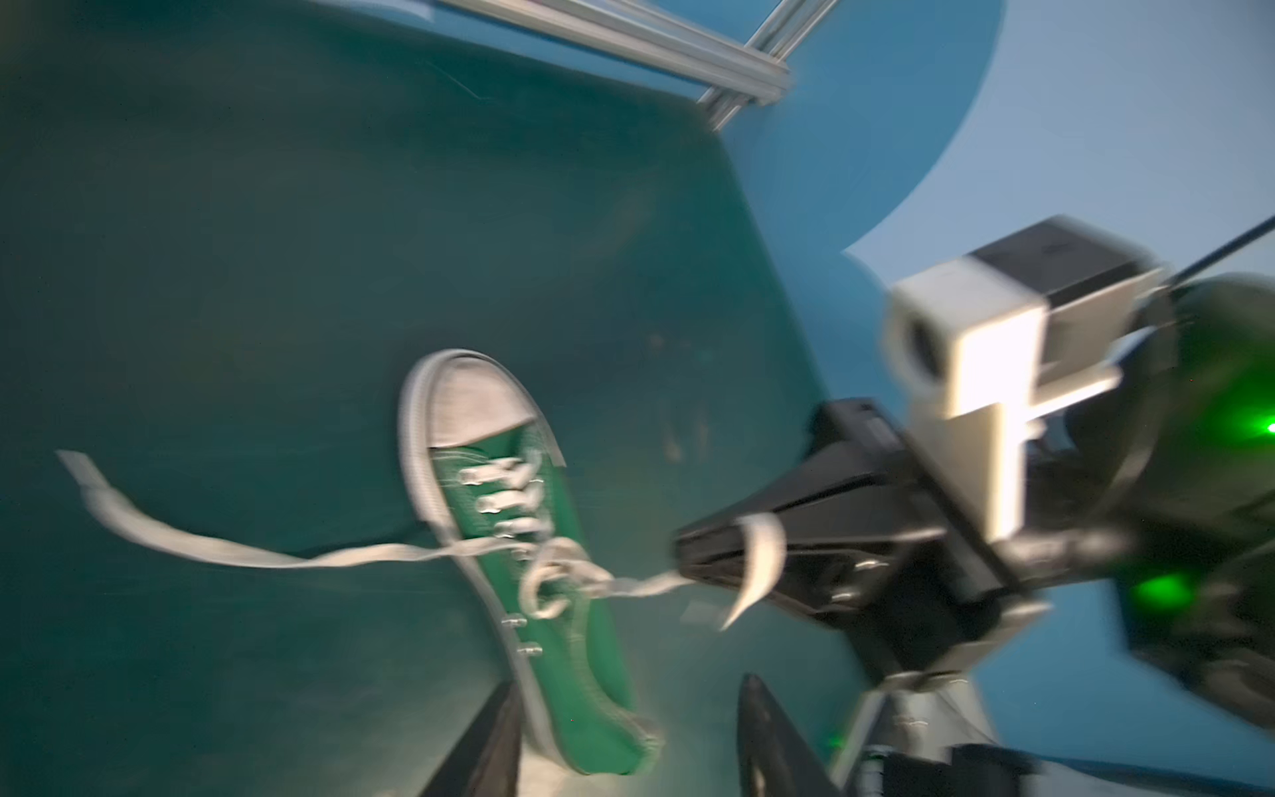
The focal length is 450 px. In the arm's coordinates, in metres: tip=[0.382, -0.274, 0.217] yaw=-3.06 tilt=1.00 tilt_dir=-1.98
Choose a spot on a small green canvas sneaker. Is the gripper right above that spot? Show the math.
Small green canvas sneaker: pixel (480, 455)
Going straight down, the gripper lands at: (403, 642)
Gap right in the picture ≈ 0.017 m
Gap up in the picture ≈ 0.092 m
Picture right, in the arm's axes = (cos(yaw), sin(yaw)) = (cos(-3.06), sin(-3.06)) = (-0.997, -0.082)
Picture up, in the arm's axes = (-sin(yaw), cos(yaw)) = (0.082, -0.997)
Move = gap right × picture right + gap up × picture up = 0.017 × (-0.997, -0.082) + 0.092 × (0.082, -0.997) = (-0.009, -0.093) m
New position = tip + move = (0.382, -0.274) + (-0.009, -0.093) = (0.373, -0.367) m
Distance to move = √((-0.009)² + (-0.093)²) = 0.093 m
Lined up (within 0.02 m)? 0.093 ≥ 0.02, so no
